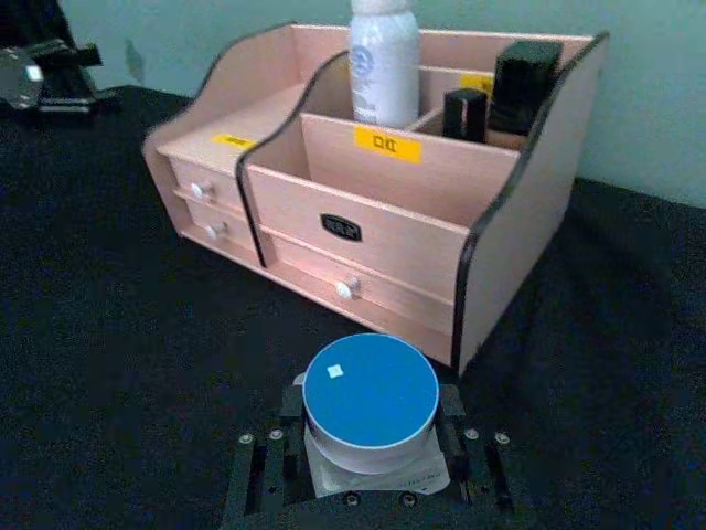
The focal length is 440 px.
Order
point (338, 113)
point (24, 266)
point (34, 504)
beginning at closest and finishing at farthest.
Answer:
1. point (34, 504)
2. point (338, 113)
3. point (24, 266)

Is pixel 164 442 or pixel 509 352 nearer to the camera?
pixel 164 442

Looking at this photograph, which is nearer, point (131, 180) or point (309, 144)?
point (309, 144)

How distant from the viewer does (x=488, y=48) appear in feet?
1.021

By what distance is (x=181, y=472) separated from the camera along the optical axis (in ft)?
0.730

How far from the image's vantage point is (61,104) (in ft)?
1.160

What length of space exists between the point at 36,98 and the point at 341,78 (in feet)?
0.813

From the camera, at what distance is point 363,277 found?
27.6 centimetres

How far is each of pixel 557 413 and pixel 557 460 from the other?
0.026m

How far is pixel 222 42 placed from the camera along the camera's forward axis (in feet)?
2.032

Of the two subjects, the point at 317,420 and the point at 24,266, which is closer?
the point at 317,420

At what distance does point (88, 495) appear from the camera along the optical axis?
21.8 centimetres

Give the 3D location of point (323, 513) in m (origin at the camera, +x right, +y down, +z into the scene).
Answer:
(-0.006, 0.058, 0.100)

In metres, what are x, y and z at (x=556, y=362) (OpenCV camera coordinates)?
(0.118, 0.056, 0.248)

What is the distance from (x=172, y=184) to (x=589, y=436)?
346mm

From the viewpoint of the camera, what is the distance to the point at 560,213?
332 mm

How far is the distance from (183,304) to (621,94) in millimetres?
387

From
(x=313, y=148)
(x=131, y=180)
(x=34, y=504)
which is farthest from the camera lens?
(x=131, y=180)

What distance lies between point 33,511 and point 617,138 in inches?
18.91

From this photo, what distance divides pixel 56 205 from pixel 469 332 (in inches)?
18.14

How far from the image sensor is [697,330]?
253 mm

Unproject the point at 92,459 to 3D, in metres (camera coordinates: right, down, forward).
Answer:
(-0.140, 0.106, 0.233)

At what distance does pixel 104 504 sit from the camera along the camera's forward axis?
0.703 feet
